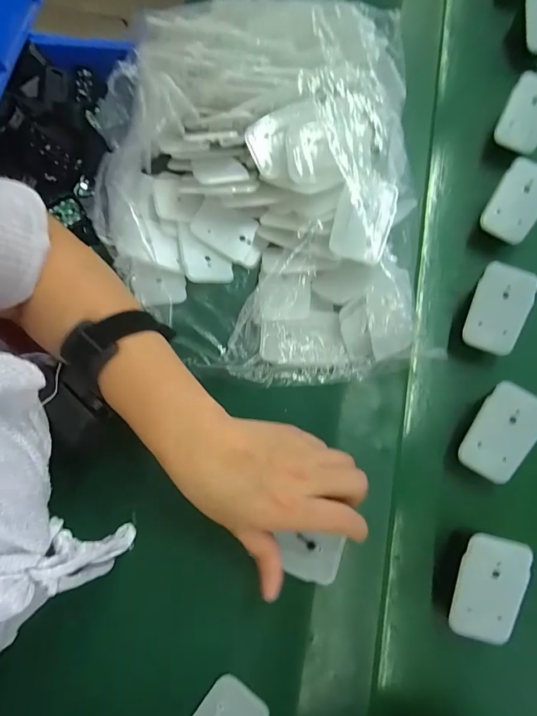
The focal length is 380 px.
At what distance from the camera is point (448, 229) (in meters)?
0.37

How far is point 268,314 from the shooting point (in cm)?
31.3

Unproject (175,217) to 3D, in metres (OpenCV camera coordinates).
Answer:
(-0.084, -0.127, 0.356)

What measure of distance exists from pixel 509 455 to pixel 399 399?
8.7 centimetres

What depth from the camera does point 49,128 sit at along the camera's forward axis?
570 millimetres

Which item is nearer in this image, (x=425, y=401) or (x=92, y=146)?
(x=425, y=401)

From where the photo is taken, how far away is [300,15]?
0.33 metres

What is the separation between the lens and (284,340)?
0.32 meters

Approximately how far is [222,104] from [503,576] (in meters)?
0.43

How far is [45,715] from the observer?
10.27 inches

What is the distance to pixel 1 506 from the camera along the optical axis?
17.0 centimetres

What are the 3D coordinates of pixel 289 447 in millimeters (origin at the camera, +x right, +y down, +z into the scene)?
(15, 61, 254)

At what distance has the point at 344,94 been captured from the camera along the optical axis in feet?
1.03

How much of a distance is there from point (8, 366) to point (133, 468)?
5.25 inches

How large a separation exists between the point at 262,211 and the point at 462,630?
1.190ft

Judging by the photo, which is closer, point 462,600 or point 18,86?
point 462,600

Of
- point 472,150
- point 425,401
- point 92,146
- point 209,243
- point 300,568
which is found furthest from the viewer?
point 92,146

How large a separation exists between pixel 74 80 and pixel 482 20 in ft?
1.89

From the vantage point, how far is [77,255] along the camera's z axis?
0.29m

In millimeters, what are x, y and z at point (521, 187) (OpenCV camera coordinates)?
(222, -149, 333)

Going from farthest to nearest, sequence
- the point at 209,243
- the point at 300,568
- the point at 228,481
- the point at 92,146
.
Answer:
the point at 92,146
the point at 209,243
the point at 300,568
the point at 228,481

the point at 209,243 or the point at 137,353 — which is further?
the point at 209,243

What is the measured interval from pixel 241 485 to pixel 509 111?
413 millimetres
